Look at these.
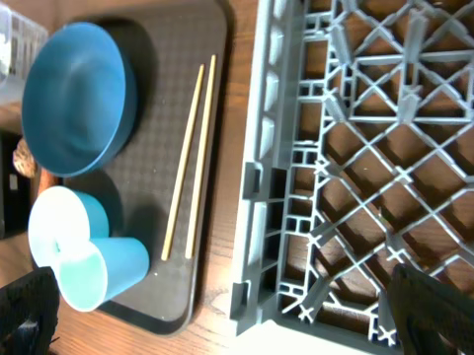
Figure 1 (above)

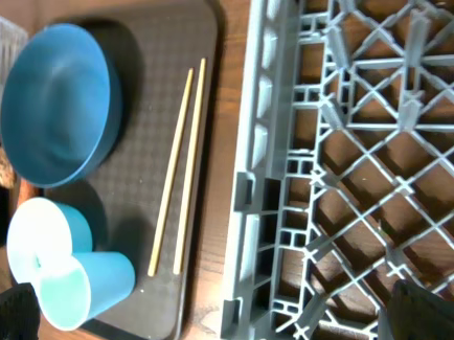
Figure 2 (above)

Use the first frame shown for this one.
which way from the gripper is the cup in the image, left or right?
Left
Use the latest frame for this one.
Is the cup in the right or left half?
Left
